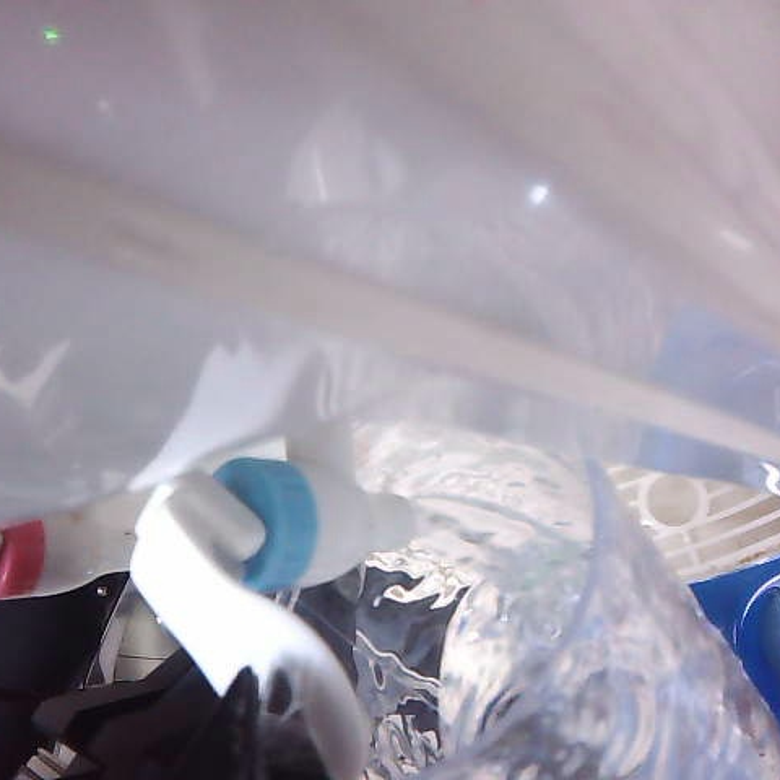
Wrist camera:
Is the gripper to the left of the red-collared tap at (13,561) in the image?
Nope.

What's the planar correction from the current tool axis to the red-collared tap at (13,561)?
Left by 7.6 centimetres and down by 6.0 centimetres.

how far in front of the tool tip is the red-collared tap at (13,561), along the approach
8.0 centimetres.

